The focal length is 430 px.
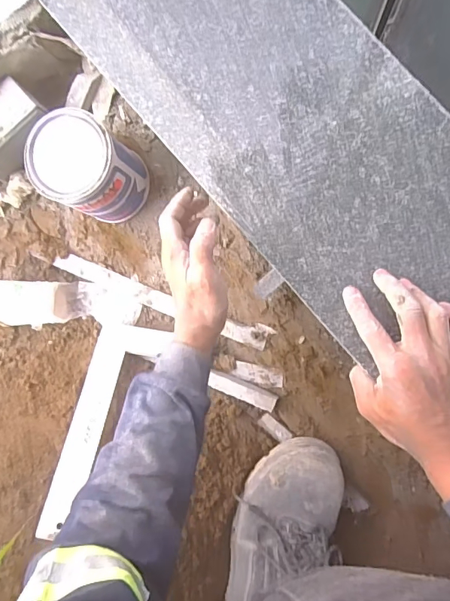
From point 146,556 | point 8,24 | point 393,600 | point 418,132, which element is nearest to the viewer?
point 393,600

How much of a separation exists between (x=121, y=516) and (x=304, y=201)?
321mm

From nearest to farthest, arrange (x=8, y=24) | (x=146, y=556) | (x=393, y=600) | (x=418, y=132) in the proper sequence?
1. (x=393, y=600)
2. (x=146, y=556)
3. (x=418, y=132)
4. (x=8, y=24)

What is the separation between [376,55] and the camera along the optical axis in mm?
406

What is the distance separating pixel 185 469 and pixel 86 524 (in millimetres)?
92

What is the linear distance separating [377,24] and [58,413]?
2.744 feet

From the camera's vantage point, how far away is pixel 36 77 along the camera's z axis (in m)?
0.563

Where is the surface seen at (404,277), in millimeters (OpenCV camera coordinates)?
(167, -21, 399)

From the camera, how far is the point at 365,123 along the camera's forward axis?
0.408 metres

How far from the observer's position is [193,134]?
42.8cm

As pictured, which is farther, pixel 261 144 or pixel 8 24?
pixel 8 24

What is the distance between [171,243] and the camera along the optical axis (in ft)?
1.367

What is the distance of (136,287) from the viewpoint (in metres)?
0.596

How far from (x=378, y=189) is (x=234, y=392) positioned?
0.302 m

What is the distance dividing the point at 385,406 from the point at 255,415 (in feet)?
0.750

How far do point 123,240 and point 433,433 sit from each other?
0.439 meters

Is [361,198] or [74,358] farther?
[74,358]

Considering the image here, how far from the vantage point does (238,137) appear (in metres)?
0.422

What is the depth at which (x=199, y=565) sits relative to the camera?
50.3cm

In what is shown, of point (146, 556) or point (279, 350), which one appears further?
point (279, 350)

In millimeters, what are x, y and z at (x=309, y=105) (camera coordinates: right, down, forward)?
(82, -188, 414)

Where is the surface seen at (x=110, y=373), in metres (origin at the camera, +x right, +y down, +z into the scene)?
(-0.147, 0.094, 0.548)

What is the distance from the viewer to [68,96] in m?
0.584
